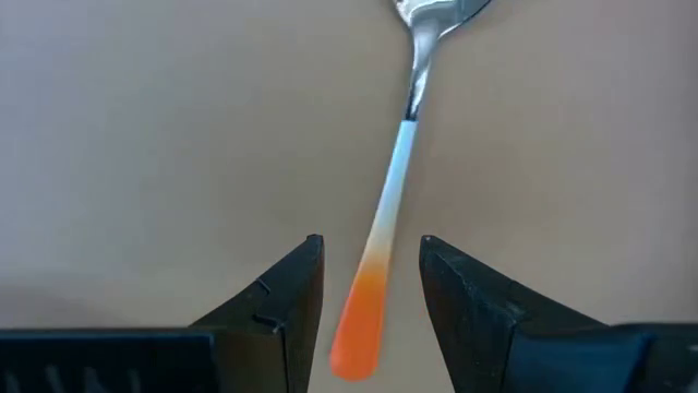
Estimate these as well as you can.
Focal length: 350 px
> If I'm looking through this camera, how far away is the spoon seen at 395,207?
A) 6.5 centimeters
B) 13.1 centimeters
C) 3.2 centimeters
B
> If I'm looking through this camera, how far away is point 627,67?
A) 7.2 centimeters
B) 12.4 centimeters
B
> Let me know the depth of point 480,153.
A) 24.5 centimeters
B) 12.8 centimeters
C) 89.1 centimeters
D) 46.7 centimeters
B
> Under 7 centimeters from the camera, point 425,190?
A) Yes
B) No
B
